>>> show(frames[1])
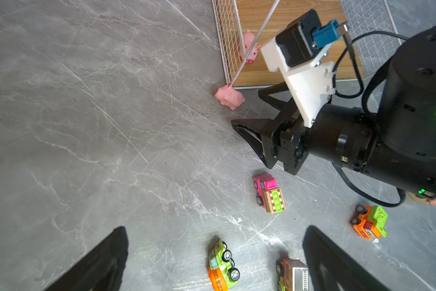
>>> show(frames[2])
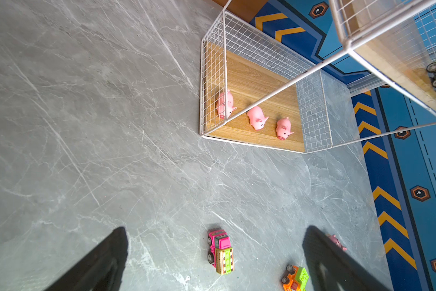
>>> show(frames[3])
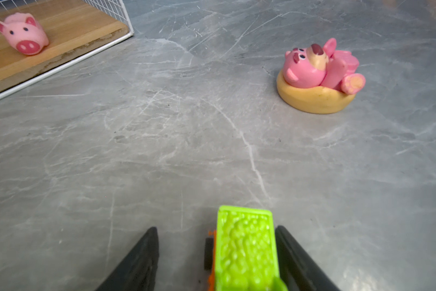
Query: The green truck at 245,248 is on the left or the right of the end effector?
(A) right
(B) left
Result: (A) right
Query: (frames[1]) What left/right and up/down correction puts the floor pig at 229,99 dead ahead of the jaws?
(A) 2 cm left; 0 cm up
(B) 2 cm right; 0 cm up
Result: (B) 2 cm right; 0 cm up
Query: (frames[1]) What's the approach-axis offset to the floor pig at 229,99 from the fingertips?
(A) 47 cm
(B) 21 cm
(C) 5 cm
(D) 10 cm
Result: (B) 21 cm
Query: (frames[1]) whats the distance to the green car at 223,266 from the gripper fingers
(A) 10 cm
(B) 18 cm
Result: (B) 18 cm
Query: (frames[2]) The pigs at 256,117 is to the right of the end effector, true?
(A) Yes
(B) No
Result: (A) Yes
